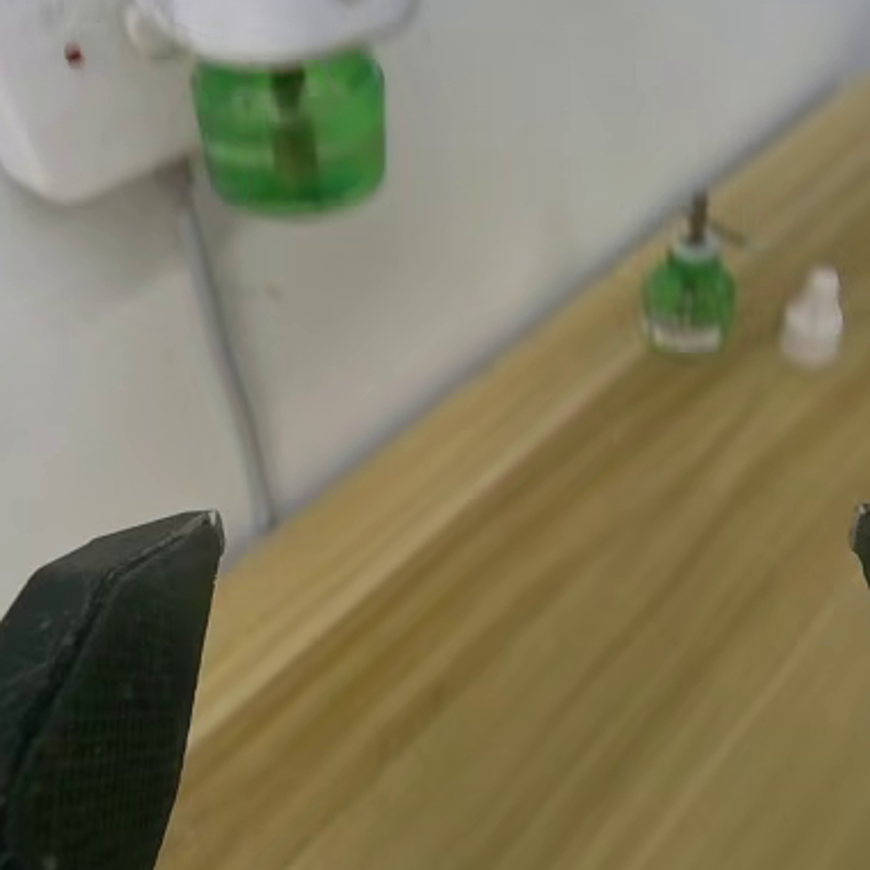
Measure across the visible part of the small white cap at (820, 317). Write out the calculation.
True span ≈ 2.7 cm
Edge pixels: (784, 317), (843, 317)
Span in pixels = 843 - 784 = 59 px
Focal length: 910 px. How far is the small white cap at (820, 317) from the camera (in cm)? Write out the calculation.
Distance from the camera = focal length * true span / span in pixels = 910 * 2.7 / 59 = 41.6 cm
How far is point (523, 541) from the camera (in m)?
0.39
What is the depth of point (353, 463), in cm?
40.4
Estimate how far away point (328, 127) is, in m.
0.20
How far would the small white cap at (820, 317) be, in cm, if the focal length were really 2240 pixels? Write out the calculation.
Distance from the camera = focal length * true span / span in pixels = 2240 * 2.7 / 59 = 102.5 cm
